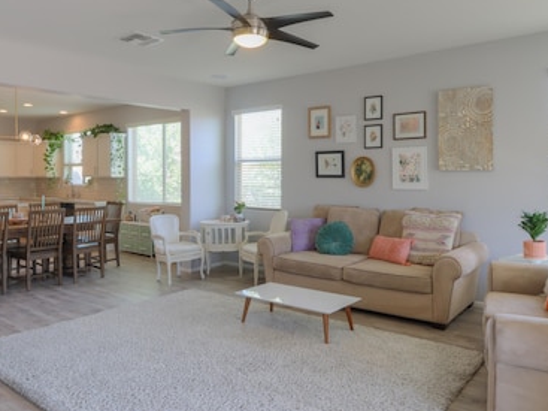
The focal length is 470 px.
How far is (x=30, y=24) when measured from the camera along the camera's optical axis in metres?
3.99

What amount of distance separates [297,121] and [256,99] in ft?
2.60

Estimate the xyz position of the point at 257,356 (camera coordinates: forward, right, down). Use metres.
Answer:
(3.43, -0.13, 1.09)

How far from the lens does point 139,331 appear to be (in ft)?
13.0

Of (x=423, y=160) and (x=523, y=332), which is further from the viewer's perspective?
(x=423, y=160)

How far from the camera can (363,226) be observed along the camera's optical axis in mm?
5337

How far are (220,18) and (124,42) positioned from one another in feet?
3.98

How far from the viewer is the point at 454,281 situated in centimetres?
403

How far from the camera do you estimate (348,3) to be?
3671 mm

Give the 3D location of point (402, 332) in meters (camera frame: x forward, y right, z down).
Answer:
(4.07, 1.08, 1.07)

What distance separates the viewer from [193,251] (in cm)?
596

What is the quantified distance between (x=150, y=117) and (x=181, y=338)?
16.6ft

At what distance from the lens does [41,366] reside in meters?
3.17

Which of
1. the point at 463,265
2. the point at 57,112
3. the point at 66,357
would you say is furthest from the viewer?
the point at 57,112

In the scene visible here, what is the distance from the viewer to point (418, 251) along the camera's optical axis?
4709 millimetres

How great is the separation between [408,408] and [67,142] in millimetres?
8650

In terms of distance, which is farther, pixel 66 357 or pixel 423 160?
pixel 423 160

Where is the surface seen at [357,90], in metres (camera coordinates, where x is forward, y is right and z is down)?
(5.66, 0.98, -1.37)

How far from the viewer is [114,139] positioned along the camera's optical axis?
27.0 ft

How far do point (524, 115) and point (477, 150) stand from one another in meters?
0.51

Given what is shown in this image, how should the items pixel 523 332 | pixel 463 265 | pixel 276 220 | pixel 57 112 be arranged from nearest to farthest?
1. pixel 523 332
2. pixel 463 265
3. pixel 276 220
4. pixel 57 112

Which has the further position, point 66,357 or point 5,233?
point 5,233

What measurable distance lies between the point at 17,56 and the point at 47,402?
11.3 ft
